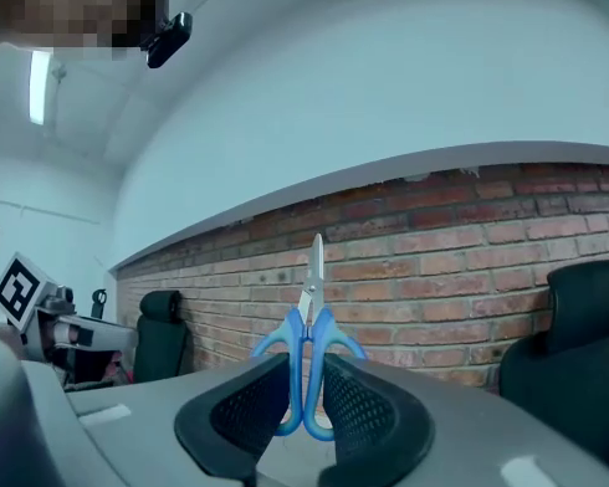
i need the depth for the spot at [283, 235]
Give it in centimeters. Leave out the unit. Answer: 63.5
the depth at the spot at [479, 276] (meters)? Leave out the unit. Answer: 0.342
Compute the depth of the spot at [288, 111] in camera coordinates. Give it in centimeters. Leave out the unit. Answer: 55.0
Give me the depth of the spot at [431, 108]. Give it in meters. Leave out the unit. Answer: 0.337
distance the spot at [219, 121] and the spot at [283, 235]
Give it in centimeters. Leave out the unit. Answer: 66.7
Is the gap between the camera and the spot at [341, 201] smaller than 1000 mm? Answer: Yes
